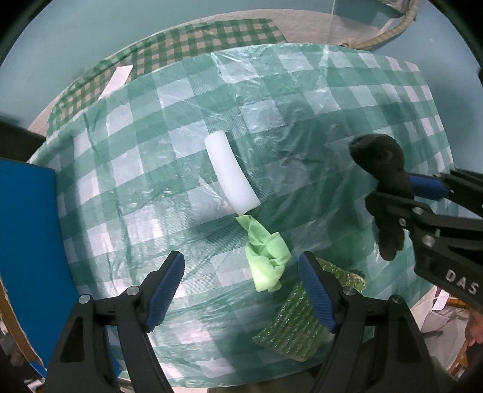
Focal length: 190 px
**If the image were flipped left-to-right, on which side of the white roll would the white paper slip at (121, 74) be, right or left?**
right

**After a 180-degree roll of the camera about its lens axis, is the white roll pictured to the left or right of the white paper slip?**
left

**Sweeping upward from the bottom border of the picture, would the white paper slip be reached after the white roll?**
yes

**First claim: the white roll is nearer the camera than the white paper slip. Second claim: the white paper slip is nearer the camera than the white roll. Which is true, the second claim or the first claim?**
the first claim

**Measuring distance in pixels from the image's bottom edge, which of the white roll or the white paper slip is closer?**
the white roll

